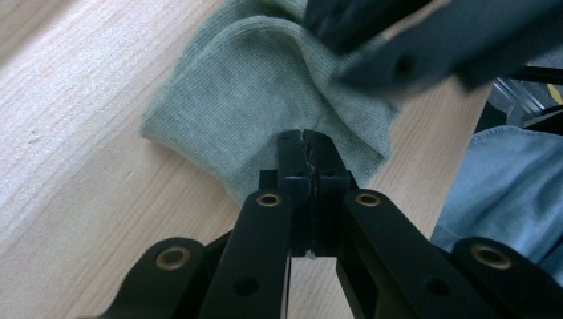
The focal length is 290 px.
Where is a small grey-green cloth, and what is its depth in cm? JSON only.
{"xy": [251, 89], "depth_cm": 10.1}
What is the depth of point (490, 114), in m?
0.27
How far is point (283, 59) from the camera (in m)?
0.11
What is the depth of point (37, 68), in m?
0.10
